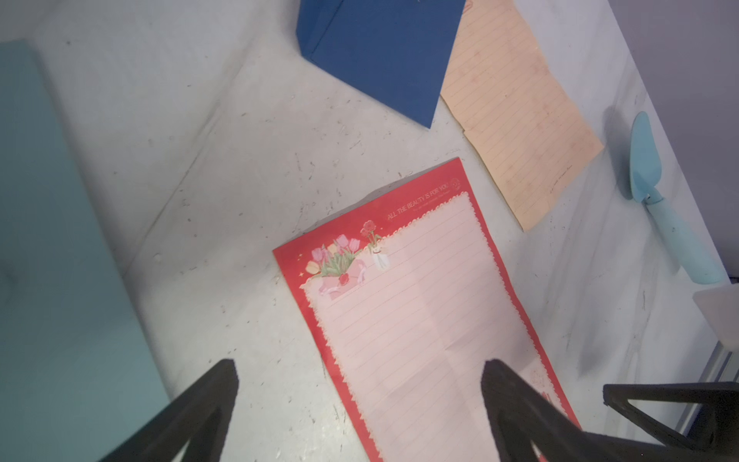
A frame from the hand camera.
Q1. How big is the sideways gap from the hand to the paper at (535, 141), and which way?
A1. Best guess: 0.172 metres to the right.

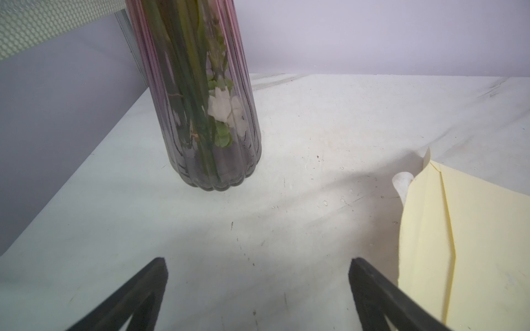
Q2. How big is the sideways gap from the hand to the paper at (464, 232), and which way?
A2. Best guess: 0.183 metres to the right.

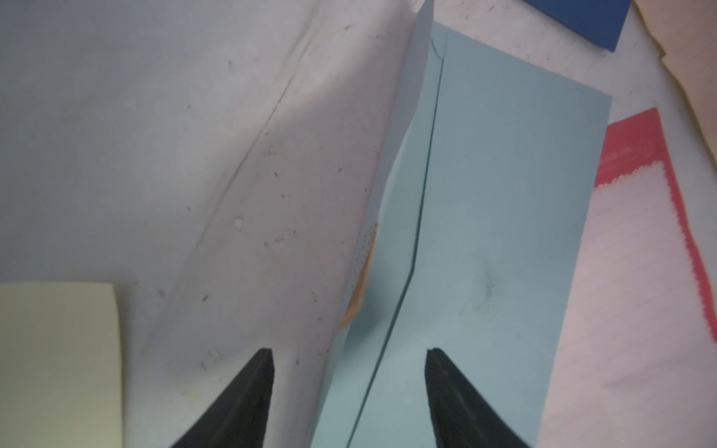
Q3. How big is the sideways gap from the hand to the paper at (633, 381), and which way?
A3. Best guess: 0.161 metres to the right.

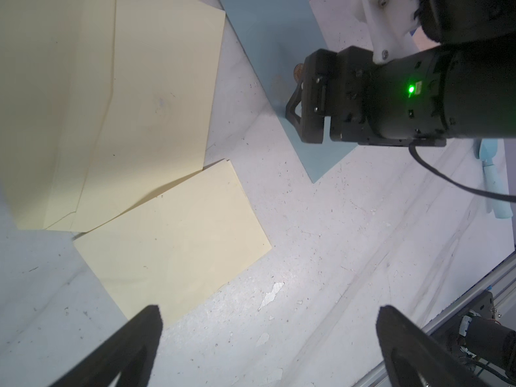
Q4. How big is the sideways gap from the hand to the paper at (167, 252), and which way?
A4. Best guess: 0.099 metres to the left.

